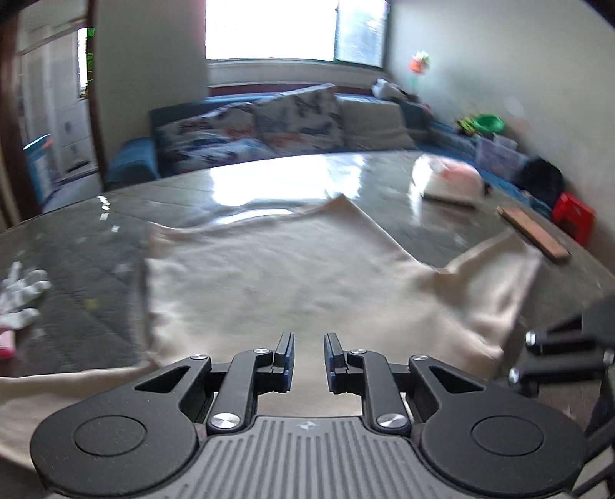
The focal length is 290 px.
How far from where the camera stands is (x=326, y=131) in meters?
1.84

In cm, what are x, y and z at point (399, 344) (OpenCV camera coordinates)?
(7.5, 6.1, 21.9)

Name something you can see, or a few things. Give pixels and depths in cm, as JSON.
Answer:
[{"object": "table", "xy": [442, 214], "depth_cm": 41.9}]

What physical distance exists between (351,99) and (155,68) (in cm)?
143.9

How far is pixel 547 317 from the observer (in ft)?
0.79

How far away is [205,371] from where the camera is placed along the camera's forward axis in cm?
8.7

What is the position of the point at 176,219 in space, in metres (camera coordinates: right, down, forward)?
(-0.185, -0.070, 0.366)

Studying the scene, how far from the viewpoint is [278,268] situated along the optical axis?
0.960 feet

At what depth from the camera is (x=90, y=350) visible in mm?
190

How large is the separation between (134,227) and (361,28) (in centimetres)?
334.8

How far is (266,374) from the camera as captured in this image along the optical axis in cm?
9.7

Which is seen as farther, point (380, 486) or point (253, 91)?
point (253, 91)

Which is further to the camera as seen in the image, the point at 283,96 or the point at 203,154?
the point at 283,96

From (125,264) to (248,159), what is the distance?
1.36 m

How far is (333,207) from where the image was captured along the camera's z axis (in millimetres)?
398

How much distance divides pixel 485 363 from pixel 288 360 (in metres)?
0.18

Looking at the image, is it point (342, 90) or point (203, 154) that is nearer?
point (203, 154)

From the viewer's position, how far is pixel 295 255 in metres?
0.31
